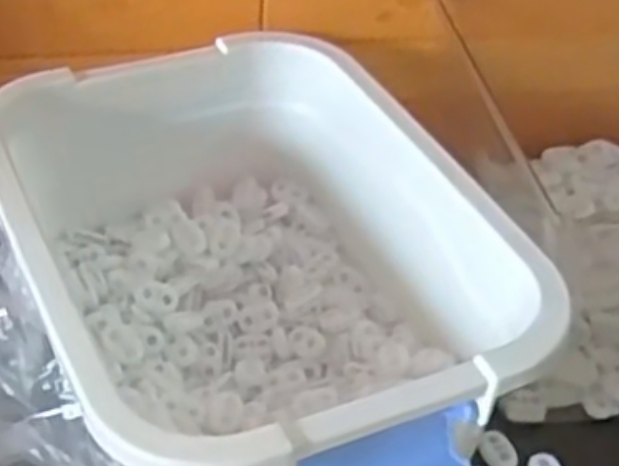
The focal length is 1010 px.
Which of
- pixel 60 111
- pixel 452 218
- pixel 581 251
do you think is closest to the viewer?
pixel 452 218

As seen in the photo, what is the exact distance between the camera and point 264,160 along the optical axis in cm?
56.4

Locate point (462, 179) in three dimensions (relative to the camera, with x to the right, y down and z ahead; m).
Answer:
(0.066, -0.023, 0.443)

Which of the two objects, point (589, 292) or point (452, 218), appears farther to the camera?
point (589, 292)

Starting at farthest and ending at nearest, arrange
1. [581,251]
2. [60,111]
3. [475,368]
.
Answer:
[581,251] → [60,111] → [475,368]

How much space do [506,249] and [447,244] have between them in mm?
41

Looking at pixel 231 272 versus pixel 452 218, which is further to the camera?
pixel 231 272

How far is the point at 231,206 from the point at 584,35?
0.225m

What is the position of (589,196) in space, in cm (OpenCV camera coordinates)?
(15.7, -2.0, 57.5)

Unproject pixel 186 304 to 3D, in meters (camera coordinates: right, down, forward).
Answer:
(-0.062, 0.036, 0.506)

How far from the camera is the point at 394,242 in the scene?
1.611ft

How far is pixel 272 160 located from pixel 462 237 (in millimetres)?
158

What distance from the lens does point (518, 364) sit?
36.5 centimetres

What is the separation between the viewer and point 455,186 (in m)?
0.441

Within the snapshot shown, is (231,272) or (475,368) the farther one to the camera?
(231,272)

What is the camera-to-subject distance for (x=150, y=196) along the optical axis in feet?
1.805

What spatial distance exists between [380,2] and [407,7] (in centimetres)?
1.5

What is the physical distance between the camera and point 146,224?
53.2cm

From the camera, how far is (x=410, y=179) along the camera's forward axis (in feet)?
1.531

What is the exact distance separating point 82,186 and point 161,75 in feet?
0.232

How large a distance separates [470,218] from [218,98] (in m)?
0.170

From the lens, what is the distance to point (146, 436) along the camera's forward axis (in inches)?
12.61

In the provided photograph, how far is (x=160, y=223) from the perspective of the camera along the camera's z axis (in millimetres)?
531
